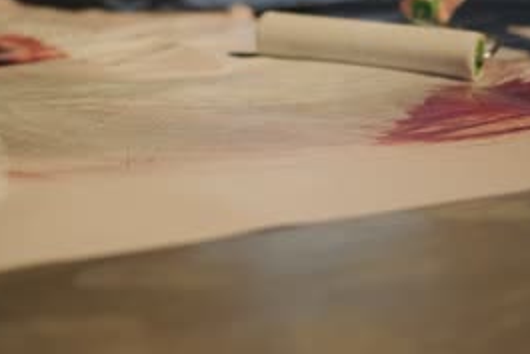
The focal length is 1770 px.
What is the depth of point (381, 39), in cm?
180.5
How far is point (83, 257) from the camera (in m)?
1.360
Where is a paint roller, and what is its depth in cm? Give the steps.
Position in the image: (375, 45)
Edges: (257, 33), (491, 55)
Apparent span = sqrt((491 - 257)^2 + (55 - 33)^2) = 235 px
Physical span: about 24.0 cm
Depth = focal length * physical span / apparent span = 1770 * 24.0 / 235 = 180.8 cm
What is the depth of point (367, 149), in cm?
158.0
